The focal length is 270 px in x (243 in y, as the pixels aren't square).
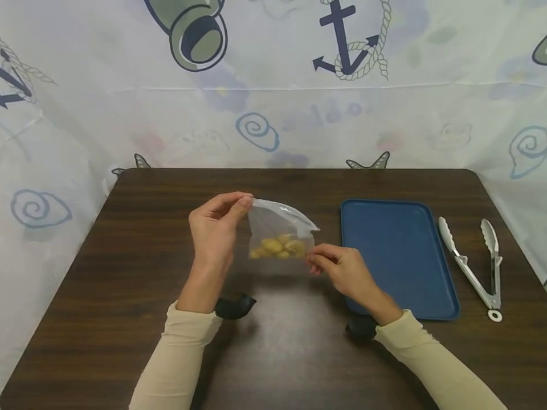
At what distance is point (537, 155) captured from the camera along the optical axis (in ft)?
1.842

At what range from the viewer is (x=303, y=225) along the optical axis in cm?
41.6

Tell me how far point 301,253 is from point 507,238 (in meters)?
0.513

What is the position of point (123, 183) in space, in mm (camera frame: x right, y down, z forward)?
(-423, -68, 794)

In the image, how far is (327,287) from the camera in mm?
564

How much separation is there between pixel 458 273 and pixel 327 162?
431mm

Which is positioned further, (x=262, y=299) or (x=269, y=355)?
(x=262, y=299)

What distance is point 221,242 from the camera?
0.366m

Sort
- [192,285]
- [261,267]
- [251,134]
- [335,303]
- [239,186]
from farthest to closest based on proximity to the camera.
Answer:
[239,186], [251,134], [261,267], [335,303], [192,285]

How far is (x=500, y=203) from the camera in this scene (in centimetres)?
65.9

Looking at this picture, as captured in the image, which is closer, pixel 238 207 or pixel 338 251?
pixel 238 207

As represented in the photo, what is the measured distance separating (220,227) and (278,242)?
125mm

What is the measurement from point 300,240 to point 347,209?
26.0cm

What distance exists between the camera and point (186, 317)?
1.192 ft

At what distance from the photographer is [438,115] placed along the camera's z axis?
62.5 centimetres

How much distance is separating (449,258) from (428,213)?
5.22 inches

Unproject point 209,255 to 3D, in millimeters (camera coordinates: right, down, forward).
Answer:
(-84, 74, 363)

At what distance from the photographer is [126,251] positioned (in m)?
0.620

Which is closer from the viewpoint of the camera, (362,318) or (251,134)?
(362,318)

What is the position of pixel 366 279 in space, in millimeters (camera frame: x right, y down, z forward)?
(148, 132, 431)

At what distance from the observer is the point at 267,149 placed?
2.407ft

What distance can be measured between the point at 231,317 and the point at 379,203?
0.468 metres

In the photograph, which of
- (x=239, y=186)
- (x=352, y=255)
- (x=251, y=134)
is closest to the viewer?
(x=352, y=255)
